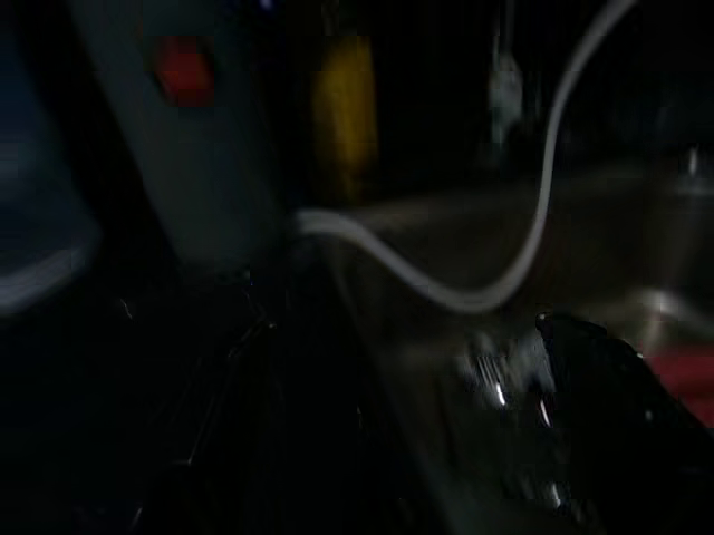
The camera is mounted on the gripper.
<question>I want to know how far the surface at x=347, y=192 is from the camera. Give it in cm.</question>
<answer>Around 51.7 centimeters</answer>
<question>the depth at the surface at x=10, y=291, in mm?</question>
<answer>Around 344 millimeters</answer>
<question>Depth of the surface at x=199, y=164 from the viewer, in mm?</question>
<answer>Around 330 millimeters</answer>
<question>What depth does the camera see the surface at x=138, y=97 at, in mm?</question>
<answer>Around 298 millimeters</answer>
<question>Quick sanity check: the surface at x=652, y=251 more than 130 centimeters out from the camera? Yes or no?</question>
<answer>No</answer>
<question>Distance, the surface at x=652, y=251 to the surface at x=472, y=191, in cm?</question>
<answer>Around 28.6 centimeters</answer>
